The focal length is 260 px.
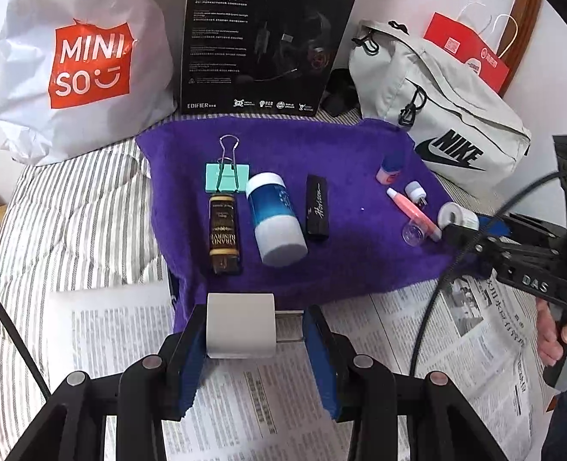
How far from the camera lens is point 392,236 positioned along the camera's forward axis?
0.269m

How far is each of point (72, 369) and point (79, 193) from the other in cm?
17.8

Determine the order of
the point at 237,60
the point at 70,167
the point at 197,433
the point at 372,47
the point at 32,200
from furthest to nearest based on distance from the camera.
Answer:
1. the point at 372,47
2. the point at 237,60
3. the point at 70,167
4. the point at 32,200
5. the point at 197,433

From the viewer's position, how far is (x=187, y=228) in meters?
0.191

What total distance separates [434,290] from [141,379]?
279mm

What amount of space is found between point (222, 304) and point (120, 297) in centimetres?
11.8

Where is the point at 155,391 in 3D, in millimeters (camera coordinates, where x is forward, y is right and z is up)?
(60, -36, -47)

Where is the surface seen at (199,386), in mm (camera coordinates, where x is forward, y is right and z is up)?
(147, -54, -105)

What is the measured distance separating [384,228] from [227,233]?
16.9 centimetres

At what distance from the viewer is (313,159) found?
1.027 feet

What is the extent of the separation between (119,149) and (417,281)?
1.189 ft

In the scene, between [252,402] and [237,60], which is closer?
[252,402]

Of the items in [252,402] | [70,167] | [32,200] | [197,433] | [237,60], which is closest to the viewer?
[197,433]

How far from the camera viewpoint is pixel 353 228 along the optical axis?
260 mm

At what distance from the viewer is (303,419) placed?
149 millimetres

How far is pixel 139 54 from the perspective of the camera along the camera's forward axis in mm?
178

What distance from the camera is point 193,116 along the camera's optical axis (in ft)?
1.079

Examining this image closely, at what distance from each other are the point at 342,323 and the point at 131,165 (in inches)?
10.51

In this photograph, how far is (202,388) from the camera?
0.483 ft

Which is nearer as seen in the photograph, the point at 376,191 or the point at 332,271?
the point at 332,271

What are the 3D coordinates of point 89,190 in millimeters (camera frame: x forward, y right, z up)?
(217, -199, 45)

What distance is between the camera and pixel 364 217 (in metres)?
0.275

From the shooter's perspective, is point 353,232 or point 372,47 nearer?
point 353,232
